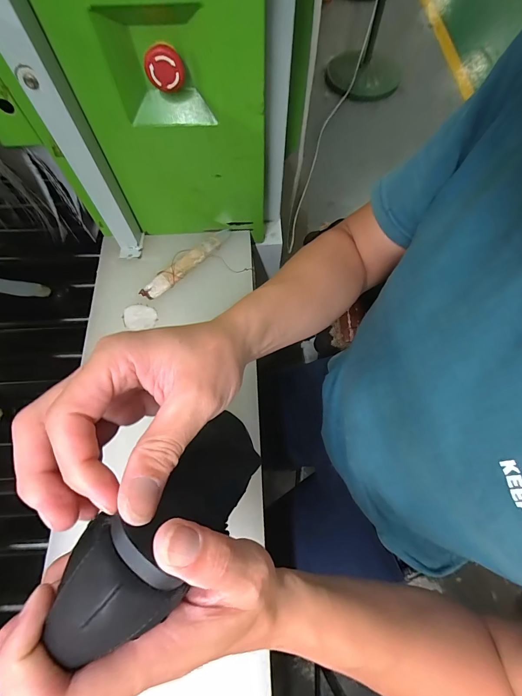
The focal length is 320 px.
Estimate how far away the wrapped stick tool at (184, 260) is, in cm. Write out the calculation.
Edge pixels: (144, 296), (225, 230)
Physical size across the view ≈ 16.0 cm
Apparent size = √((225 − 144)² + (296 − 230)²) = 104 px
Distance = focal length × physical size ÷ apparent size = 320 × 16.0 ÷ 104 = 49.2 cm
